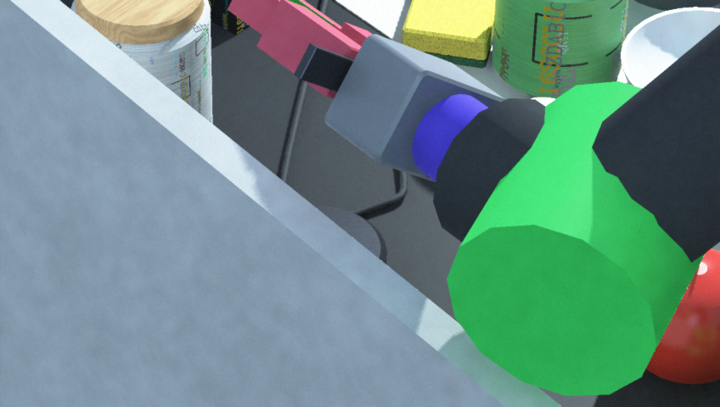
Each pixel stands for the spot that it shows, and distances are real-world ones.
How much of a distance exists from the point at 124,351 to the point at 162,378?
0.116ft

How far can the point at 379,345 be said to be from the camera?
140.3cm

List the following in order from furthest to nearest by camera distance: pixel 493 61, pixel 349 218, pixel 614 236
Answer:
pixel 493 61
pixel 349 218
pixel 614 236

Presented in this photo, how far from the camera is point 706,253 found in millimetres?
1741

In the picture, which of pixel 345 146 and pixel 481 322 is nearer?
pixel 481 322

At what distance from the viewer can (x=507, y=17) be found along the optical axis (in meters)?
1.930

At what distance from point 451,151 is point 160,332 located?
0.970ft

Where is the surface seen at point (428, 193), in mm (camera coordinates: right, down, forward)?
(44, -6, 1890)

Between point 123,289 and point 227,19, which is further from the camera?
point 227,19

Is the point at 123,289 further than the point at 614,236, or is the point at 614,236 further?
the point at 123,289

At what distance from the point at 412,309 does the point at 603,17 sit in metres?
0.573

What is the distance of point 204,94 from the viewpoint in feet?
6.136

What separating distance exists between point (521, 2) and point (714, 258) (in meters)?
0.258

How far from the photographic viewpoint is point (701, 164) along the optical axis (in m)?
1.274

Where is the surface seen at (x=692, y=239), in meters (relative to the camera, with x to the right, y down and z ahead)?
(0.146, 0.016, 1.291)

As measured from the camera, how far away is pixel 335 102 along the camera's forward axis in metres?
1.412

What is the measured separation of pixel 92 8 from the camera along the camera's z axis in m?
1.819

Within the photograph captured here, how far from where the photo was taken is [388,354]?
1.400 metres

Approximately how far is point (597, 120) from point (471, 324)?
0.352 feet

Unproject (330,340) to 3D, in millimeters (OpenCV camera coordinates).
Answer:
(-14, 67, 1439)

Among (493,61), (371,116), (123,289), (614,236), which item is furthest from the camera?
(493,61)

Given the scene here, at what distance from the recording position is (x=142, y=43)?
181.4 centimetres

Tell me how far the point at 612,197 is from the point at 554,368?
87 mm
